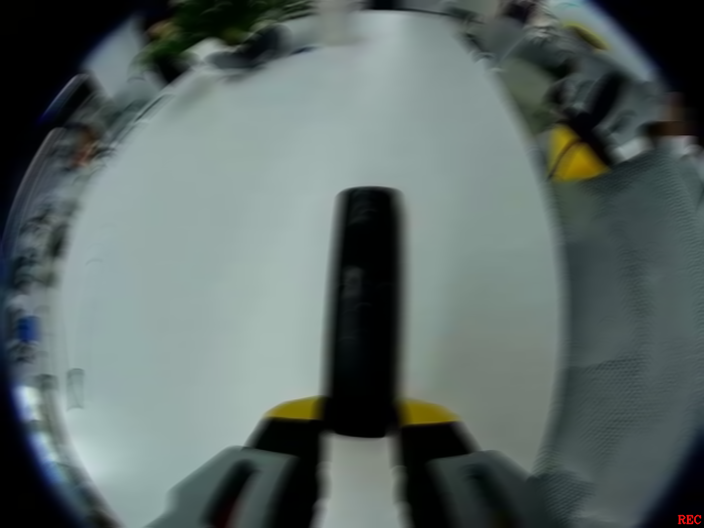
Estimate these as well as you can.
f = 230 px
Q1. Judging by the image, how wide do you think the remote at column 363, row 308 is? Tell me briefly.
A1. Width-wise, the remote at column 363, row 308 comes in at 3.6 cm.

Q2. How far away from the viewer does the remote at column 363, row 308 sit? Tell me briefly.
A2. The distance from the camera to the remote at column 363, row 308 is 11.6 cm.

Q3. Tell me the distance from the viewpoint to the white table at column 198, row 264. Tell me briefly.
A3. In camera coordinates, the white table at column 198, row 264 has a depth of 15.3 cm.

